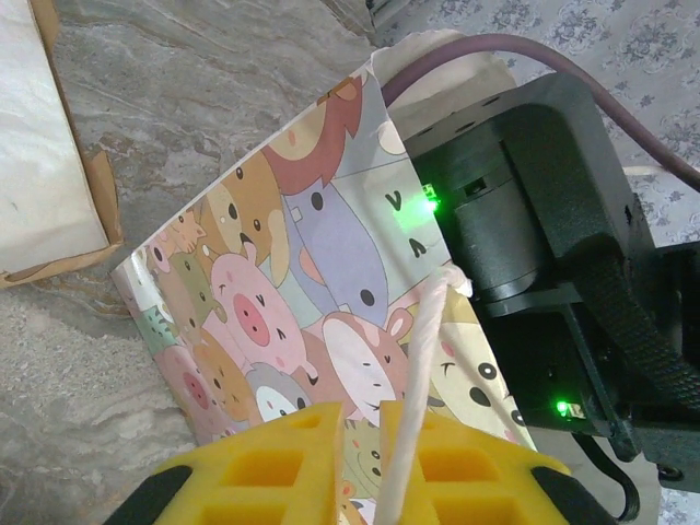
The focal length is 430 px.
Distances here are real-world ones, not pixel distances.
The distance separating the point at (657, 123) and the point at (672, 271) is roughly 17.8in.
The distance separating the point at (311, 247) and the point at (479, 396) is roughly 3.0in.
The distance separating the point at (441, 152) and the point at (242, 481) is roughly 3.7in.
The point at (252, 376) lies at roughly 8.6in from the camera.
